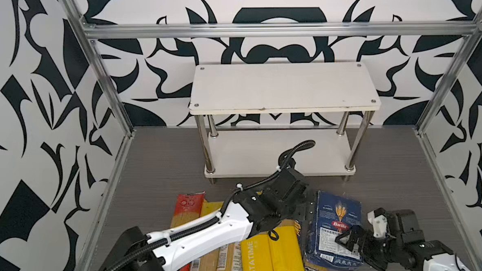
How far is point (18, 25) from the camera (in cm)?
72.3
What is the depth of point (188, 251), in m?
0.470
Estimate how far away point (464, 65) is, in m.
1.022
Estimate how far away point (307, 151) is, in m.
0.663
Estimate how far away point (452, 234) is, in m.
0.958
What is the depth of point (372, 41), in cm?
99.8
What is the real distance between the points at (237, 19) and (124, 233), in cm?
73.0
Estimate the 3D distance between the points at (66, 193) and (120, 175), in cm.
23.1
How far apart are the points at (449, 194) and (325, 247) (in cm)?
57.3
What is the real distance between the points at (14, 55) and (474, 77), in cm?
126.4
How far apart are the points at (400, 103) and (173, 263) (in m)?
1.051
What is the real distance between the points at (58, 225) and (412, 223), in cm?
94.1
